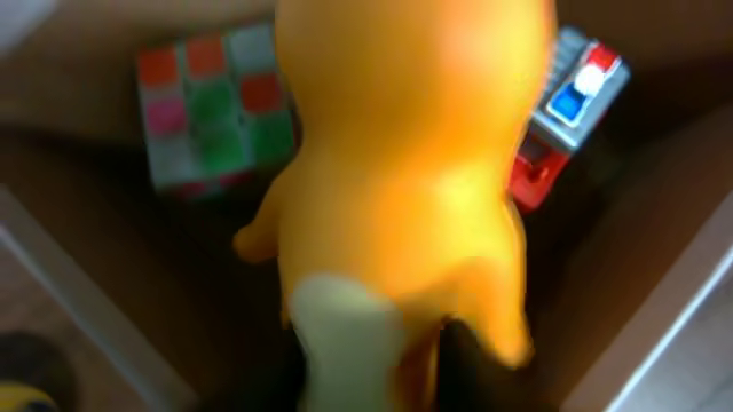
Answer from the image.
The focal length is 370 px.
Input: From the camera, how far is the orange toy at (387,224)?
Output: 0.073 meters
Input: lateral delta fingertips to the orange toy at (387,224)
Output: right: 0.005 meters
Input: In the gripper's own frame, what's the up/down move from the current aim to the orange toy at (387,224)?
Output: up: 0.037 meters
